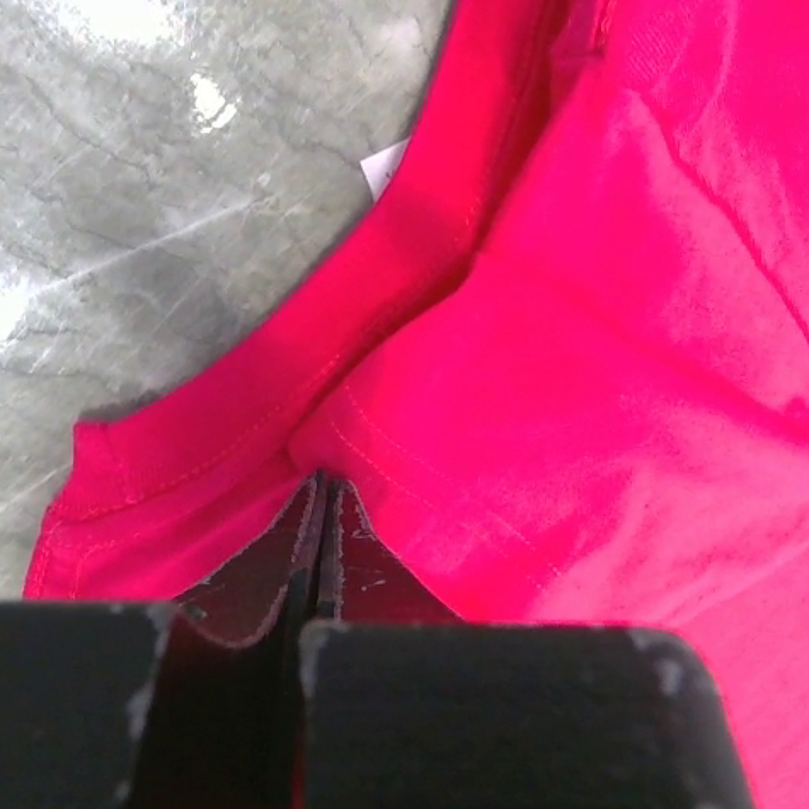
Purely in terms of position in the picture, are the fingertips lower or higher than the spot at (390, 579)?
The fingertips are higher in the picture.
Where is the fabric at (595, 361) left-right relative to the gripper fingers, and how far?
Probably 6.5 centimeters right.
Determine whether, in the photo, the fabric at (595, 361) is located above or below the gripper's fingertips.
The fabric at (595, 361) appears above the gripper's fingertips in the photo.
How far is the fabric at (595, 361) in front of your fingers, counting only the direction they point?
Estimated 3.5 centimeters.
